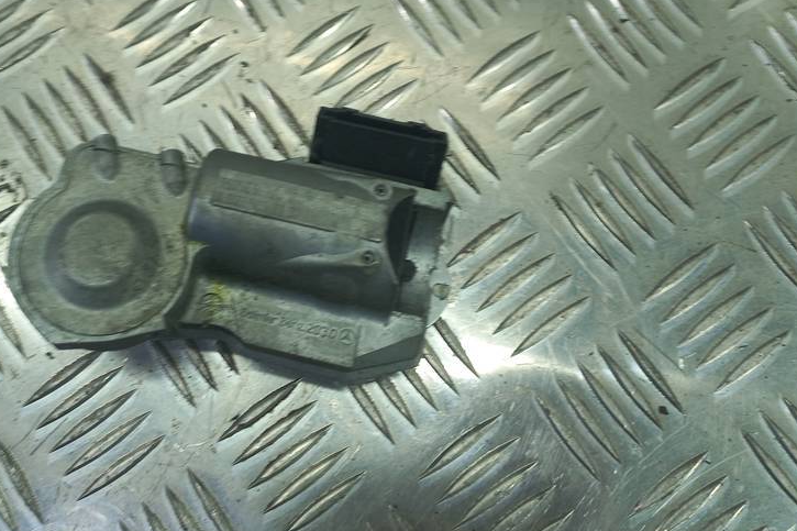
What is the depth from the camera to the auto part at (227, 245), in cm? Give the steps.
Edges: (11, 233), (446, 284)
Real span parallel to the image plane ≈ 12.0 cm
Span in pixels = sqrt((446 - 11)^2 + (284 - 233)^2) = 438 px
Focal length ≈ 810 px
Depth = focal length * real span / span in pixels = 810 * 12.0 / 438 = 22.2 cm
